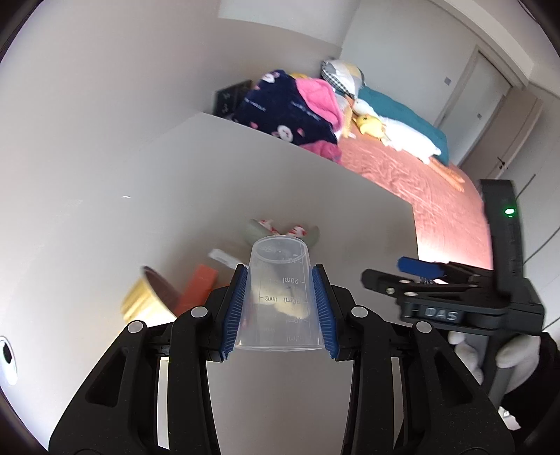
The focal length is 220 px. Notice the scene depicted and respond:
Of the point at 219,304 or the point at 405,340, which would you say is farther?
the point at 219,304

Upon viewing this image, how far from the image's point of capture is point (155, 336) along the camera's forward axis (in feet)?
0.22

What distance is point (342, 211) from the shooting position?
31.6cm

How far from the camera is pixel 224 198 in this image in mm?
273

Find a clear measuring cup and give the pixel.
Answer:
(280, 298)

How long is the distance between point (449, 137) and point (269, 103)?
4183mm

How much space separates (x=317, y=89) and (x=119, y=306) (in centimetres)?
59.6

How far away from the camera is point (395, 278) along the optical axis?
15.0 centimetres

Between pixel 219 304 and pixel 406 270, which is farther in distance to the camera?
pixel 406 270

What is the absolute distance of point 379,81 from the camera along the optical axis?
6.805 feet

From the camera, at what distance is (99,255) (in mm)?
176

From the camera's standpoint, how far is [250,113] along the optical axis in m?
0.49

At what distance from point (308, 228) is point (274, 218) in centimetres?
4.5

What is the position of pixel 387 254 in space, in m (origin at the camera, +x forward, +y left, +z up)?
(0.288, -0.155, -0.046)

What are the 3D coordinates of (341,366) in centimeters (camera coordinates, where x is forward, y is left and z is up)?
(17.7, -6.1, -14.6)

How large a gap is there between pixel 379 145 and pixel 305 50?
0.75m

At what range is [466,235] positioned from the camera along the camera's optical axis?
36.44 inches

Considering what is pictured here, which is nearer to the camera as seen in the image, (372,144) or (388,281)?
(388,281)
